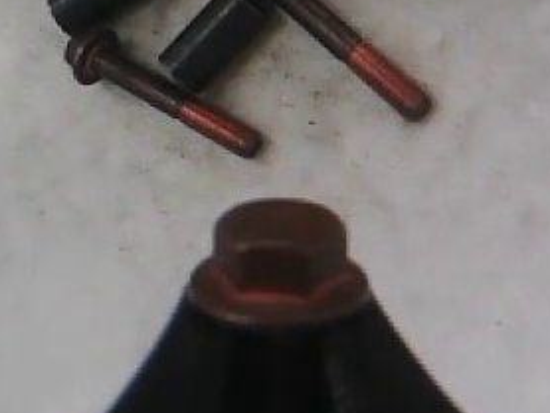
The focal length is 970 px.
Estimate the distance from the camera to the bolt at <274, 265>.

10.5 cm

What's the 3D distance the spot at pixel <325, 184> to the bolt at <274, 265>?

18.7 cm

From the camera, how far is the spot at pixel <311, 139>?

29.4 cm

how far apart the spot at pixel <210, 344> and the spot at pixel <353, 249>

18.8 cm

Estimate the distance from the camera to the spot at pixel <210, 344>.

10.0 cm

Give me the depth of the spot at pixel <394, 218>.

28.1 cm

